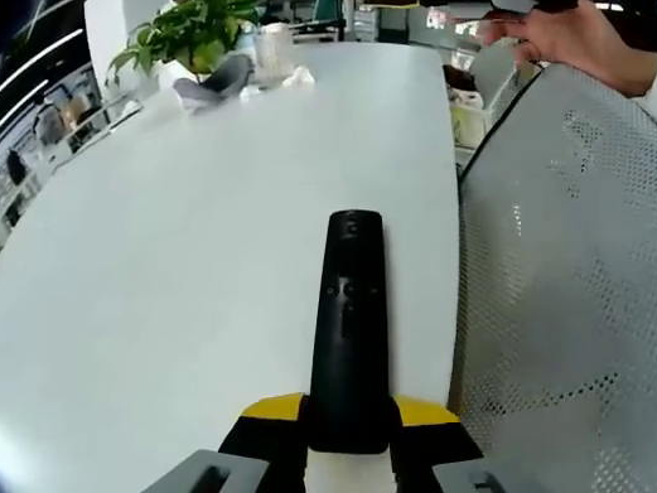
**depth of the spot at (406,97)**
About 395 mm

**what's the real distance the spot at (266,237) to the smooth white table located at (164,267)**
About 92 mm

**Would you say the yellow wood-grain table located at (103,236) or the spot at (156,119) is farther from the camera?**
No yellow wood-grain table visible

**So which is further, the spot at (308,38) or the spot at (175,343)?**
The spot at (308,38)

